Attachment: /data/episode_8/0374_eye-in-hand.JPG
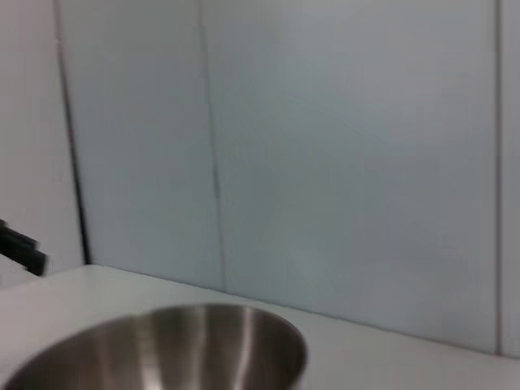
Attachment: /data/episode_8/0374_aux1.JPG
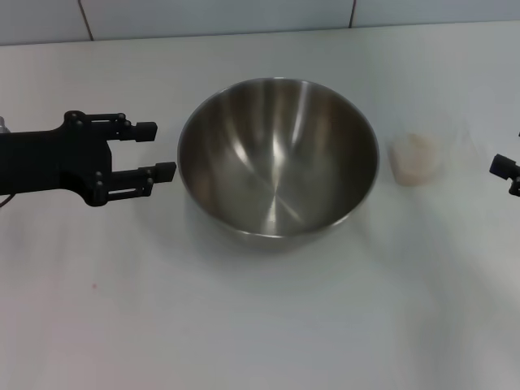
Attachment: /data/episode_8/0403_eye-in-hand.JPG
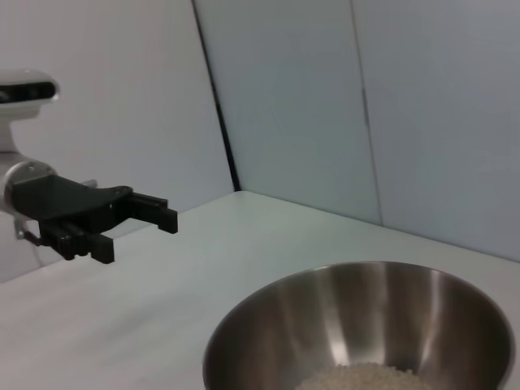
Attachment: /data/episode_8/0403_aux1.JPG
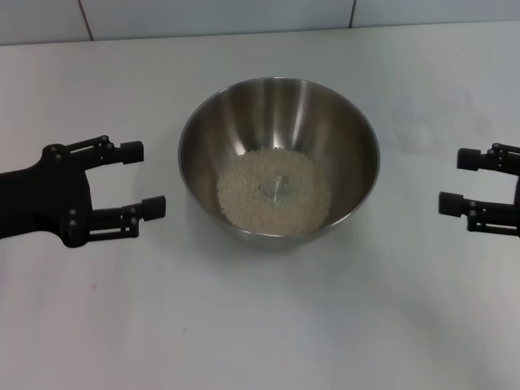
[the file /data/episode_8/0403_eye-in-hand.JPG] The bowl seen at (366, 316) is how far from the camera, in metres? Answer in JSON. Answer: {"value_m": 0.444}
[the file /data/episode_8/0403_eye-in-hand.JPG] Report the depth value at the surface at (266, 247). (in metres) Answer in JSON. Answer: {"value_m": 0.750}
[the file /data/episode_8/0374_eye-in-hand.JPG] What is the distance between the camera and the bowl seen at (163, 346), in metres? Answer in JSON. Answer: {"value_m": 0.450}
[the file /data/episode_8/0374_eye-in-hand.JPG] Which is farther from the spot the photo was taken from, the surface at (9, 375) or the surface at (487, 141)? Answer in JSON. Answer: {"value": "surface at (9, 375)"}
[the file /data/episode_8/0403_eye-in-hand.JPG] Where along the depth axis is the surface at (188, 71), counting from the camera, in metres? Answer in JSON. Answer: {"value_m": 0.934}
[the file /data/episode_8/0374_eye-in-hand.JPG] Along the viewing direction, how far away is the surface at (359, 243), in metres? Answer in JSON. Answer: {"value_m": 0.594}
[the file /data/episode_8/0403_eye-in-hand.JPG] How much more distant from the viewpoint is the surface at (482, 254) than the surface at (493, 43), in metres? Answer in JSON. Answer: {"value_m": 0.104}
